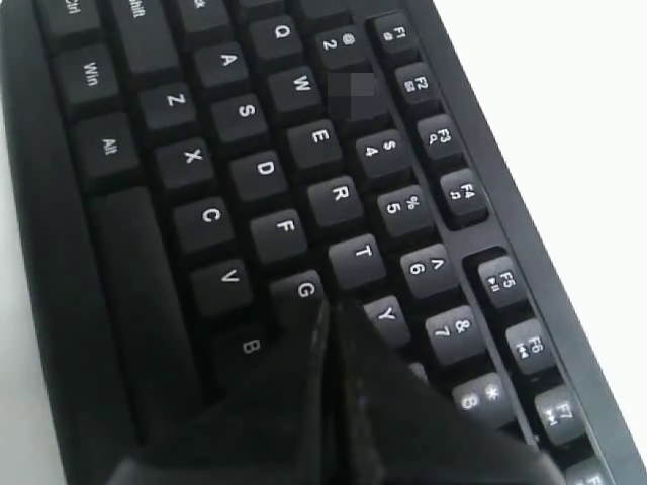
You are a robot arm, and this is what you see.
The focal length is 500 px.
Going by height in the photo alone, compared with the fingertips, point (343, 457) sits lower.
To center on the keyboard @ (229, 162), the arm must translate left.
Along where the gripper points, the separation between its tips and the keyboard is 0.04 m.
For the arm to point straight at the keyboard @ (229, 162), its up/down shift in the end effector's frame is 0.04 m up.
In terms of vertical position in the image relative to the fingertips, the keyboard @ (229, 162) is further up.
